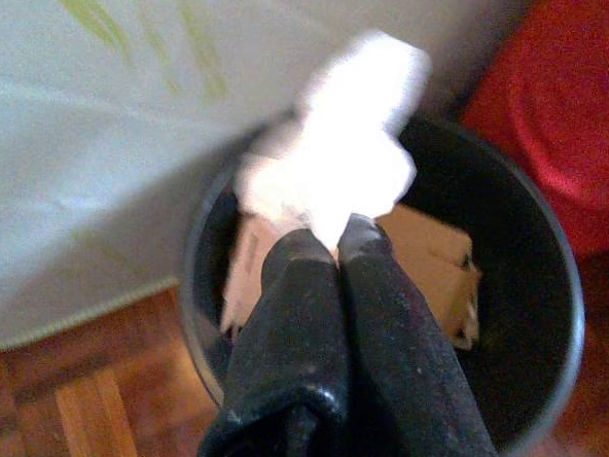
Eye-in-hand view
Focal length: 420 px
how much further back is the surface at x=115, y=212 compared to the surface at x=2, y=191
Measure in inches. Digits only. 3.5
How far is the surface at x=496, y=165 from me, looking through this camera (inches)? Digits only. 14.2
Looking at this photo, is the surface at x=400, y=331 or the surface at x=113, y=144 farther from where the picture was taken? surface at x=113, y=144
is the camera less than 18 in away from the surface at x=571, y=336
(yes/no) yes
What depth does the camera see the surface at x=295, y=49 at (inches)? Digits only. 10.9
